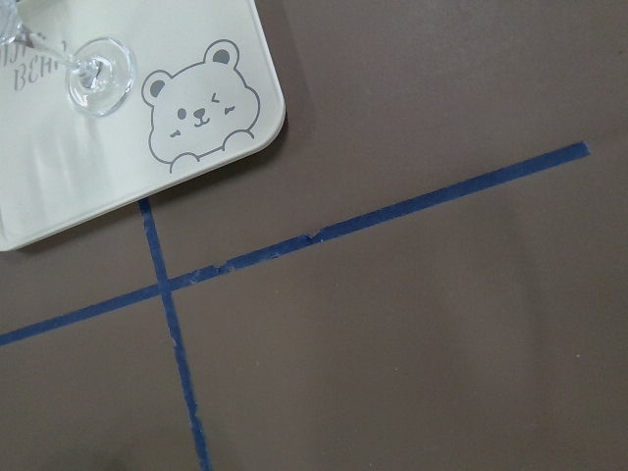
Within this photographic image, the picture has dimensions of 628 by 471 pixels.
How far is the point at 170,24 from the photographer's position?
386 mm

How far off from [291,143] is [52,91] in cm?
24.2

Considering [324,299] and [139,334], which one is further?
[139,334]

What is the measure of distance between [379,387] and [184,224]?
19.7 centimetres

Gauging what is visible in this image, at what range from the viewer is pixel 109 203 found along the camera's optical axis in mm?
387

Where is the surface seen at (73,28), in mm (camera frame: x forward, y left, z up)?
(415, 222, 188)

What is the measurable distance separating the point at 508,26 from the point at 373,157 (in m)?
0.127

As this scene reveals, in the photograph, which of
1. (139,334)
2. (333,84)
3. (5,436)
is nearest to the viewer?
(333,84)

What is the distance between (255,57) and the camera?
360 millimetres

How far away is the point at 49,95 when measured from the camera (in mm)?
417

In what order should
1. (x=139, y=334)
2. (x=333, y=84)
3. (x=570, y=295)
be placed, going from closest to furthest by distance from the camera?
(x=570, y=295) < (x=333, y=84) < (x=139, y=334)

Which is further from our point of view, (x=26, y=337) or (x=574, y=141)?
(x=26, y=337)

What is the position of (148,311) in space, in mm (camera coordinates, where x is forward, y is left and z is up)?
(373, 137, -64)

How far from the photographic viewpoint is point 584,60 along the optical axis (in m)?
0.296

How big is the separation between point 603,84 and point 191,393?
1.201ft

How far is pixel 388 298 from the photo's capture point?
32.0 centimetres

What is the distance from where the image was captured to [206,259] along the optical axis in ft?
1.186

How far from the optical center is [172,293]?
368 mm

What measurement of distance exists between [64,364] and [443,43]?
402mm

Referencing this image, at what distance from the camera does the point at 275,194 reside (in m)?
0.349

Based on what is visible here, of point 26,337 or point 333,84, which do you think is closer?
point 333,84

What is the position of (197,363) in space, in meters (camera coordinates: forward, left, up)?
(0.357, 0.093, -0.102)

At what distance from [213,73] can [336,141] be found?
0.121 metres
